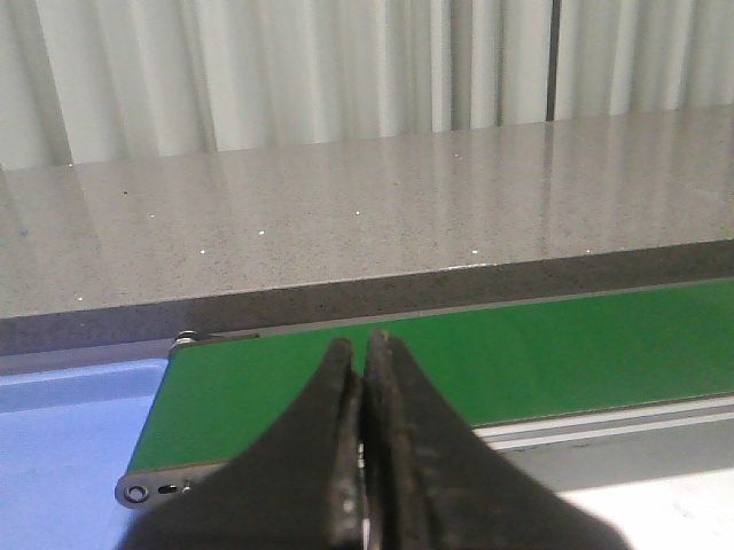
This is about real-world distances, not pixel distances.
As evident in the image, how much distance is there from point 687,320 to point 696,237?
0.14 m

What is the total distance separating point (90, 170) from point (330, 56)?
0.51m

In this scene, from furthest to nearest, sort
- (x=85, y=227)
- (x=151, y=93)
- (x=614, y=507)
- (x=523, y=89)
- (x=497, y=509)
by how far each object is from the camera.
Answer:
(x=523, y=89)
(x=151, y=93)
(x=85, y=227)
(x=614, y=507)
(x=497, y=509)

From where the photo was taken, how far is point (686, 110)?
1198 millimetres

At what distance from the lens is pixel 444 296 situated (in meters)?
0.56

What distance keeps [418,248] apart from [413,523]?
547 millimetres

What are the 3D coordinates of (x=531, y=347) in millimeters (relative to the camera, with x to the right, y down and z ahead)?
(133, 80, 460)

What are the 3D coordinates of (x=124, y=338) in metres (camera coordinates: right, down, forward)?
(-0.236, 0.086, 0.548)

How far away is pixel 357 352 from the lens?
467 mm

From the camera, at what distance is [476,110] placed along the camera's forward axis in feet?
3.86

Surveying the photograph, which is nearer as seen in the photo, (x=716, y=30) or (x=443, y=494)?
(x=443, y=494)

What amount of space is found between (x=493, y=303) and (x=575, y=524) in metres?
0.53

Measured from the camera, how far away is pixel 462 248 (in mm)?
600

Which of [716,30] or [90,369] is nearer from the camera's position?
[90,369]

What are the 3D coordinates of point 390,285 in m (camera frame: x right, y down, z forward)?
(0.022, 0.036, 0.554)

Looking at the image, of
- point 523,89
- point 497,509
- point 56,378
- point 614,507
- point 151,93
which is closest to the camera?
point 497,509

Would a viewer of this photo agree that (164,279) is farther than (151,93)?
No

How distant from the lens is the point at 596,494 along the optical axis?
0.41 m

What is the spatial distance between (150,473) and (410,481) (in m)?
0.35

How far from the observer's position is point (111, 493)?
0.44 metres

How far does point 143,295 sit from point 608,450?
1.430 feet

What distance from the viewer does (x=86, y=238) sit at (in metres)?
0.72

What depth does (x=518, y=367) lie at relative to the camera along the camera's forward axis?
0.44 meters
